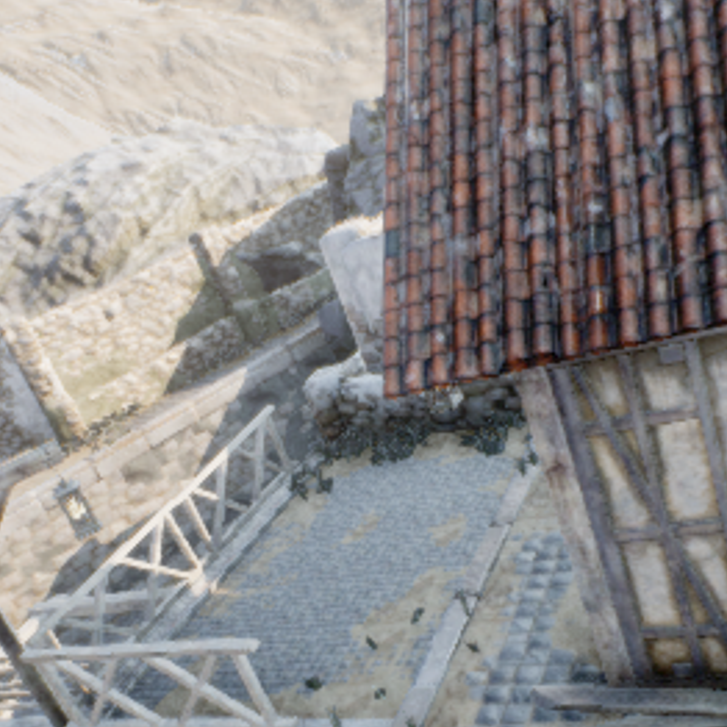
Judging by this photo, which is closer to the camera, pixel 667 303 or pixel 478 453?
pixel 667 303

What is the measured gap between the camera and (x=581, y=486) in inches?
248

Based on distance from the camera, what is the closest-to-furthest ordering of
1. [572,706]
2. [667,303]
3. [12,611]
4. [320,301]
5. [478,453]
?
[667,303]
[572,706]
[478,453]
[12,611]
[320,301]

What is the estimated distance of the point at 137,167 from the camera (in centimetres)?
3345

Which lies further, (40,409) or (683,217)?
(40,409)

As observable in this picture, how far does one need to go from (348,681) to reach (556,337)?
4313mm

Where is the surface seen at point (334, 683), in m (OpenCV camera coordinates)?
(-0.29, 3.21, 8.42)

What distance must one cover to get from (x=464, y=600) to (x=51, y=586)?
13.4m

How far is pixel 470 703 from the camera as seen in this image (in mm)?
7406

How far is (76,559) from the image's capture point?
19.4 m

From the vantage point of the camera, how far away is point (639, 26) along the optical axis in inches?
258

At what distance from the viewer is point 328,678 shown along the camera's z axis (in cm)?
854

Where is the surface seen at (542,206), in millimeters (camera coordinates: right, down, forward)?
(1223, -1005, 6413)

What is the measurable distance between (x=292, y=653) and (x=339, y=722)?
5.85ft

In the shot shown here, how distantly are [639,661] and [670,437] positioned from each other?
1.96 meters

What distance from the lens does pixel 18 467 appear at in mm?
8728

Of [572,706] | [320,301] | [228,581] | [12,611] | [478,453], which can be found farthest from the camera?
[320,301]

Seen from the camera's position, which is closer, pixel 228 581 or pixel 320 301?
pixel 228 581

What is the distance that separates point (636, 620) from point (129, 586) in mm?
15887

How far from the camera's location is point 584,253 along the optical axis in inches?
240

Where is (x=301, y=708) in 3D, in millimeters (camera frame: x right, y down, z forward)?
(-609, 3386, 8202)

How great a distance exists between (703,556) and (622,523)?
60cm

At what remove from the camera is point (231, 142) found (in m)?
36.4
